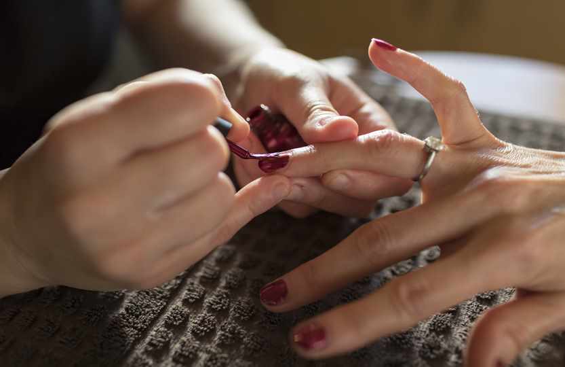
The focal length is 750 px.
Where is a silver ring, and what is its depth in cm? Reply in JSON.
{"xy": [431, 153], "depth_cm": 31.5}
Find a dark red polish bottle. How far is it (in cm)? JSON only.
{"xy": [273, 130], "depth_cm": 35.0}
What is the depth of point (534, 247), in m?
0.280
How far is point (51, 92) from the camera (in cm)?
44.5
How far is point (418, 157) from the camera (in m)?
0.317
